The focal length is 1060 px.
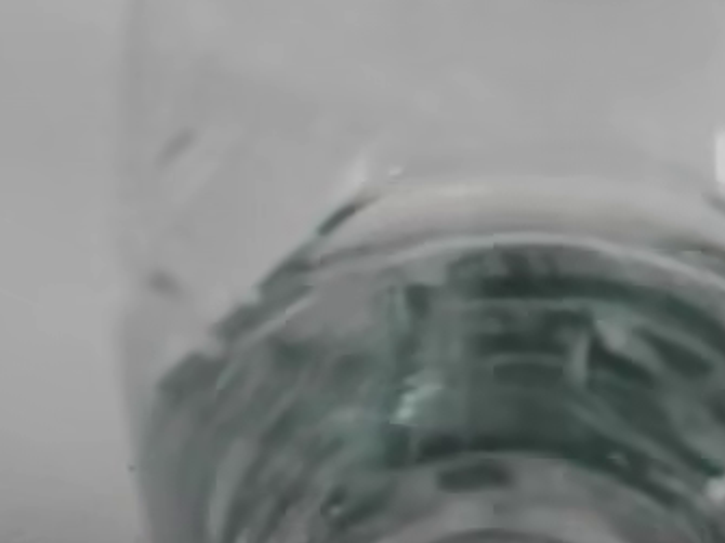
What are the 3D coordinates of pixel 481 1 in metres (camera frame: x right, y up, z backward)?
(0.044, 0.102, -0.396)

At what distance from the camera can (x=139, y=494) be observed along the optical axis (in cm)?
19.6

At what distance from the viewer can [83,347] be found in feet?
0.765

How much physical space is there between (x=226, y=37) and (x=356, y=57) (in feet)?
0.155

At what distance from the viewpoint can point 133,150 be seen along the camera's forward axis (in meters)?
0.318

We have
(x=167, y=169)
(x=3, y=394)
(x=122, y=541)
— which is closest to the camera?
(x=122, y=541)

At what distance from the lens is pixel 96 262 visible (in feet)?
0.862

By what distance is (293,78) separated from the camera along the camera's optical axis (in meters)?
0.350

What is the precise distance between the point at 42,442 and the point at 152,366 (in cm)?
3.3

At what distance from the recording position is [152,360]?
238 millimetres

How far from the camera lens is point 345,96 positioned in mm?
341

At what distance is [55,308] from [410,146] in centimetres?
11.7

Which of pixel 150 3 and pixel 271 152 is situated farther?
pixel 150 3

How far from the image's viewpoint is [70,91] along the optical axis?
0.353 meters

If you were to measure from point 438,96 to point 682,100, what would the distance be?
0.080 metres

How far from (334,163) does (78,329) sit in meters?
0.098

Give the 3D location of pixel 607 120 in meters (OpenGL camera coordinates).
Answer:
(0.077, 0.048, -0.328)

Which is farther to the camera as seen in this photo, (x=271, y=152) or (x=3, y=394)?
(x=271, y=152)

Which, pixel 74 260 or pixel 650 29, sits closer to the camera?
pixel 74 260

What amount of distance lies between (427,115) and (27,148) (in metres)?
0.116

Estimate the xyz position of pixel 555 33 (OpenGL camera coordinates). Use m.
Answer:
(0.069, 0.086, -0.377)

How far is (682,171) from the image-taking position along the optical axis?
29.8 cm

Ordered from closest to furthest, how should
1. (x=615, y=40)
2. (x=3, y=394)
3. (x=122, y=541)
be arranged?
(x=122, y=541) → (x=3, y=394) → (x=615, y=40)
